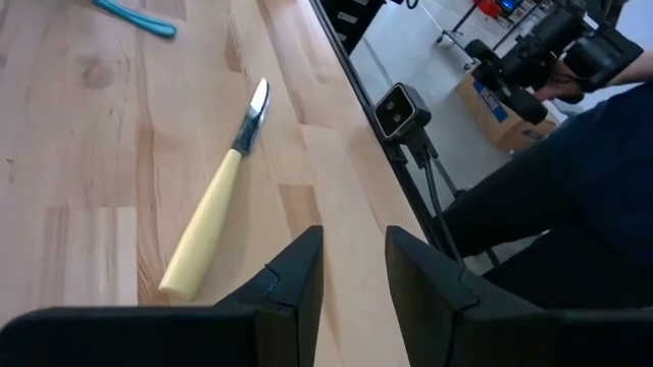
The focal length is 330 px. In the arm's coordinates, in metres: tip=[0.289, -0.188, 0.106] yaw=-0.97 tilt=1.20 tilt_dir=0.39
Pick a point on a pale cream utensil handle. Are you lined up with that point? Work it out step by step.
Pale cream utensil handle: at (191, 260)
Going straight down, the gripper lands at: (255, 347)
Error right in the picture ≈ -0.046 m
Error up in the picture ≈ 0.032 m
Picture right, in the arm's axes = (cos(yaw), sin(yaw)) = (cos(-0.97), sin(-0.97)) = (0.565, -0.825)
Picture up, in the arm's axes = (-sin(yaw), cos(yaw)) = (0.825, 0.565)
Move = error right * picture right + error up * picture up = -0.046 * (0.565, -0.825) + 0.032 * (0.825, 0.565) = (0.000, 0.056) m
Goal = tip + move = (0.289, -0.188) + (0.000, 0.056) = (0.289, -0.132) m
Length of the move = sqrt(0.000^2 + 0.056^2) = 0.056 m
Lined up (within 0.02 m)? 0.056 >= 0.02, so no
